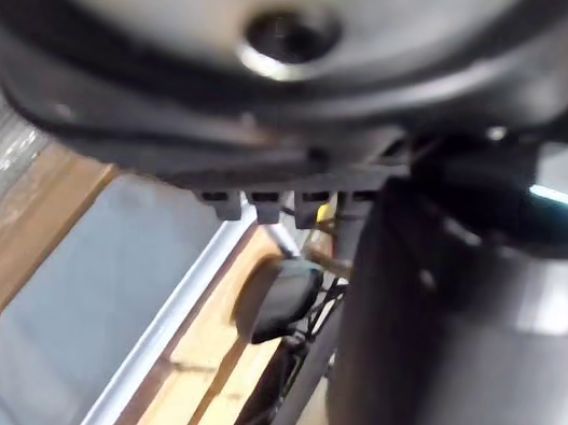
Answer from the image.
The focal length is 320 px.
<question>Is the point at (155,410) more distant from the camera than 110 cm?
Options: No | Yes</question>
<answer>No</answer>
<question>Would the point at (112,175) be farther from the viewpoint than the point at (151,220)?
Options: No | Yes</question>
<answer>Yes</answer>
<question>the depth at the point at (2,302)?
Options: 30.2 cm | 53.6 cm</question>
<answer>53.6 cm</answer>
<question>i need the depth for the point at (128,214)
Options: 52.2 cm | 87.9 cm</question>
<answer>52.2 cm</answer>
